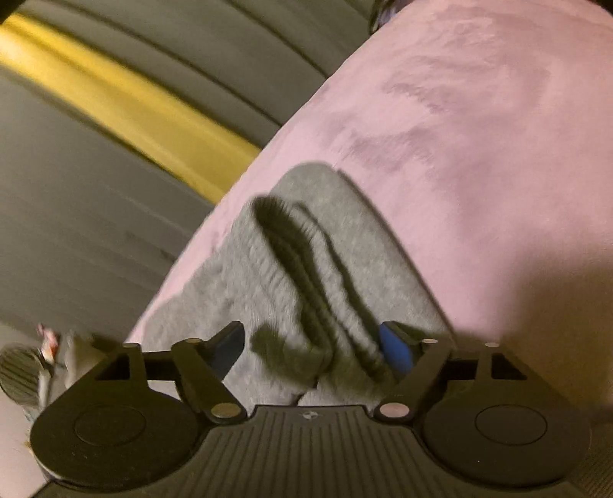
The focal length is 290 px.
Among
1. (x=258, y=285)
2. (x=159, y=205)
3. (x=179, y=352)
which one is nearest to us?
(x=179, y=352)

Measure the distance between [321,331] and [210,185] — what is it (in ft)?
3.572

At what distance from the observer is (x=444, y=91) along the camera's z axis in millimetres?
214

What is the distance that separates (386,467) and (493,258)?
0.464 ft

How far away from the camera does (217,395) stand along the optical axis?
2.47 inches

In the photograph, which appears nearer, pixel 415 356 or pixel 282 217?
pixel 415 356

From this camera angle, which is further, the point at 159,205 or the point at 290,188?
the point at 159,205

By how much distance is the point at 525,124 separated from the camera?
5.81 inches

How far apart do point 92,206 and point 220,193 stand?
606mm

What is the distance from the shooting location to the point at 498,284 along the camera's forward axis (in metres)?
0.134

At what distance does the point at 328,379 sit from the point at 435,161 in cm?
17.4

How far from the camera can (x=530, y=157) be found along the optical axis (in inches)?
5.50

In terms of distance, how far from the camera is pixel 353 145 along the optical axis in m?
0.279

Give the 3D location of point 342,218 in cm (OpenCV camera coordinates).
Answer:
(2.4, -3.2, 21.8)

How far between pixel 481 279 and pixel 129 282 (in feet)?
5.025

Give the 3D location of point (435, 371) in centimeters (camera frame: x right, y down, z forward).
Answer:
(3.5, 3.2, 7.3)

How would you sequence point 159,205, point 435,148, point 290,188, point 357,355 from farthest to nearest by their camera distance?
point 159,205, point 290,188, point 435,148, point 357,355

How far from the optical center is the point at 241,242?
191 millimetres

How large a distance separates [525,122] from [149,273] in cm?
150.1

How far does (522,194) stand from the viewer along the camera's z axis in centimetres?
13.9

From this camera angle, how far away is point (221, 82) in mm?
871

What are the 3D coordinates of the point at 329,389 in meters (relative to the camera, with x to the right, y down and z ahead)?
(0.009, 0.065, 0.133)
